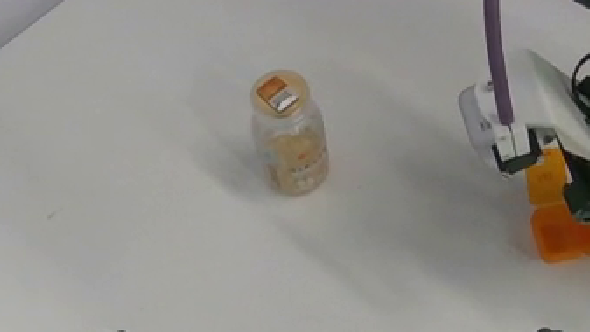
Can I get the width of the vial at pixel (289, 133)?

0.048 m

